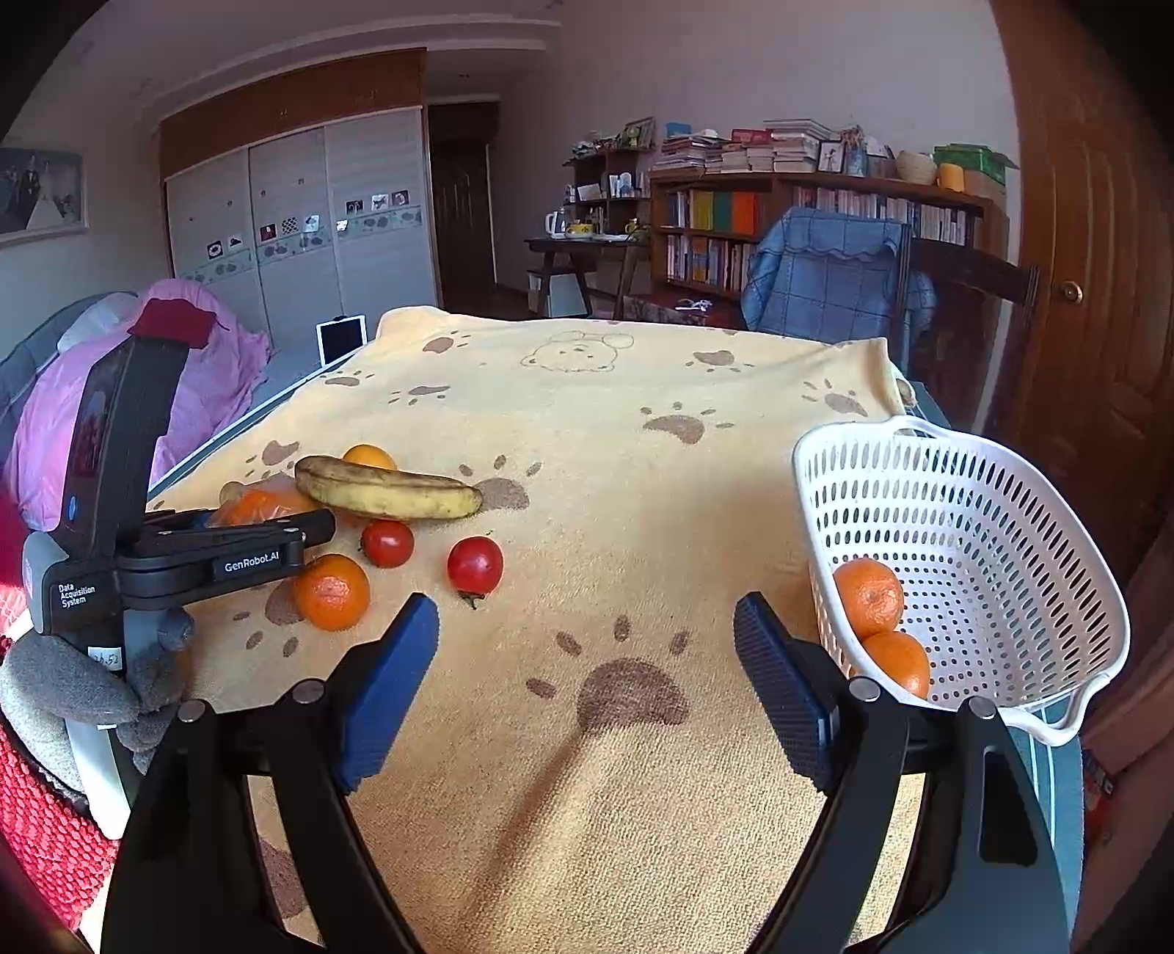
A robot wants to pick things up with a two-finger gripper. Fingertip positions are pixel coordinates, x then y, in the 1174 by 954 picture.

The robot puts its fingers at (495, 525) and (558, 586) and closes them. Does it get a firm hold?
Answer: No

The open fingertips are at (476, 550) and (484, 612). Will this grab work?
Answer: Yes

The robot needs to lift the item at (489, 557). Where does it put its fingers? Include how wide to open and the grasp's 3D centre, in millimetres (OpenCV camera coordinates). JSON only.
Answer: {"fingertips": [[410, 582], [551, 564]], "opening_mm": 74, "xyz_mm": [-52, 47, 220]}

